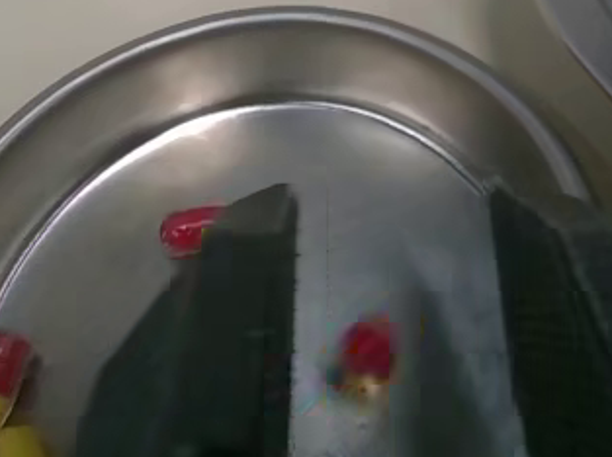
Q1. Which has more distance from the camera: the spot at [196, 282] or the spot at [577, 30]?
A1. The spot at [577, 30]

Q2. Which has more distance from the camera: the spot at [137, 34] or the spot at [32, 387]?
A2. The spot at [137, 34]

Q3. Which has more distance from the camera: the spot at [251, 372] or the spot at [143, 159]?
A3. The spot at [143, 159]

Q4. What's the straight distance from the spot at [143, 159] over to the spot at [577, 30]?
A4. 0.08 m

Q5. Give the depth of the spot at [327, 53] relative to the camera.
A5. 0.14 m

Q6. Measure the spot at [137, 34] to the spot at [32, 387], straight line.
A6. 0.07 m

